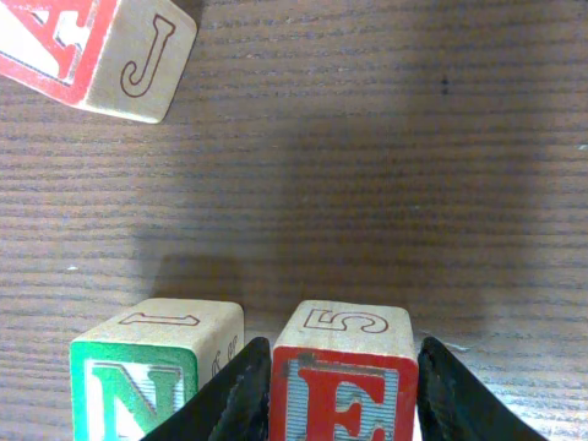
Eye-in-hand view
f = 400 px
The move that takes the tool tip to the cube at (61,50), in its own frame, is 5.4 centimetres left, 6.8 centimetres up and 1.3 centimetres forward.
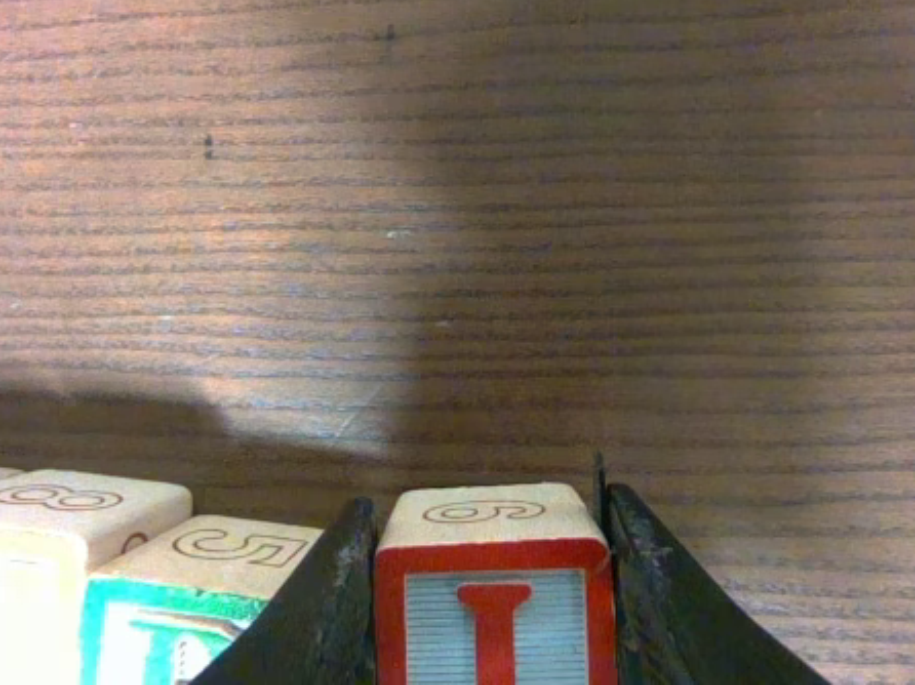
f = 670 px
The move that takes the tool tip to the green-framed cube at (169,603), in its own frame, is 4.1 centimetres left, 0.0 centimetres down and 0.9 centimetres back.
